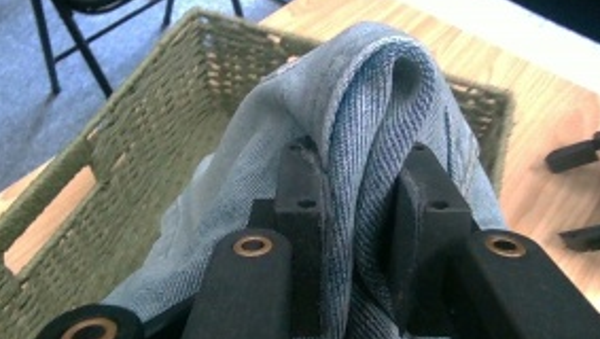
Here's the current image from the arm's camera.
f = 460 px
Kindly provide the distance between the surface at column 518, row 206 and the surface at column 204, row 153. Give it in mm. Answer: 284
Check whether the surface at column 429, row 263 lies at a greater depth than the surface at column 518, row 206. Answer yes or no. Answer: No
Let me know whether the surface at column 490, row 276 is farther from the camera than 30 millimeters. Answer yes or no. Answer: Yes
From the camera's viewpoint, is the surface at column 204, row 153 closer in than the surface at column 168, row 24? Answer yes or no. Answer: Yes
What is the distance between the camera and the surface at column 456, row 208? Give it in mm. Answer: 79
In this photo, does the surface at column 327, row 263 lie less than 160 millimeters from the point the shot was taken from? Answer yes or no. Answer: Yes
